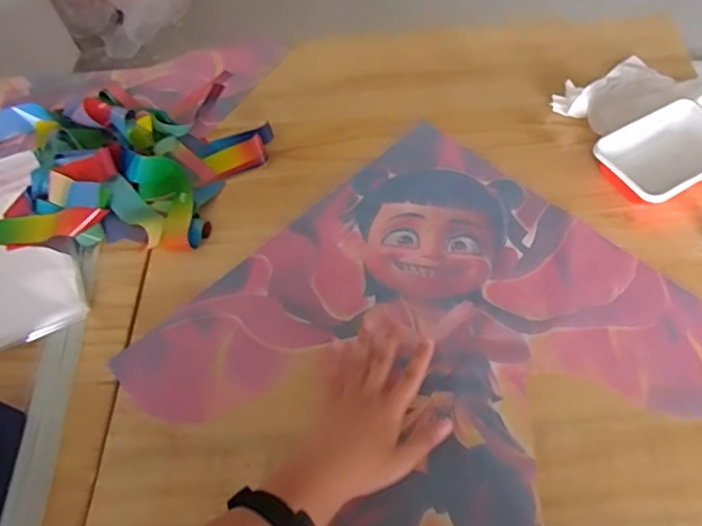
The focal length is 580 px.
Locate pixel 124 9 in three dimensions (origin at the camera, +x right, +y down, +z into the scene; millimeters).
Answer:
(-870, -981, 2308)

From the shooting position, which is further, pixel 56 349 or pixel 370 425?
pixel 56 349

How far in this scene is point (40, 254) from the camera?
0.842m

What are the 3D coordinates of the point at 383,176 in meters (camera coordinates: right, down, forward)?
(0.047, -0.119, 0.807)

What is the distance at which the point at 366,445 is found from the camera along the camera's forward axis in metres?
0.553

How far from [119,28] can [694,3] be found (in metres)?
2.052

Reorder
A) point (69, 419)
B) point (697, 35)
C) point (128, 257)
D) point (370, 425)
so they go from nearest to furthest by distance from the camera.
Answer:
point (370, 425) < point (69, 419) < point (128, 257) < point (697, 35)

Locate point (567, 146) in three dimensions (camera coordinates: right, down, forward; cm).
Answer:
(30.6, -16.3, 80.1)

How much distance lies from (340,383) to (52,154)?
1.992 feet

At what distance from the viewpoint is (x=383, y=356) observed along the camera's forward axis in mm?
629

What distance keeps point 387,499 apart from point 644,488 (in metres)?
0.256

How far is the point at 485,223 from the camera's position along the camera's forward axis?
755mm

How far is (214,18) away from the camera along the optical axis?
2.200m

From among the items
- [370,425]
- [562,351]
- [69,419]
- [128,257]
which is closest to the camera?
[370,425]

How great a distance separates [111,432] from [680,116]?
2.680 feet

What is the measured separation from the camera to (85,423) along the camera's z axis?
0.701 meters

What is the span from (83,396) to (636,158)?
2.527 feet

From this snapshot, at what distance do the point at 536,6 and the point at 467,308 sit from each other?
5.222 feet

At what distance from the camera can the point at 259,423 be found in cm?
65.1

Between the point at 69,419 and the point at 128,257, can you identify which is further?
the point at 128,257

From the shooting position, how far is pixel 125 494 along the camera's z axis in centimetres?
65.0

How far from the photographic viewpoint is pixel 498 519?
566 mm

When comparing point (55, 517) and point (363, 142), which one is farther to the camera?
point (363, 142)
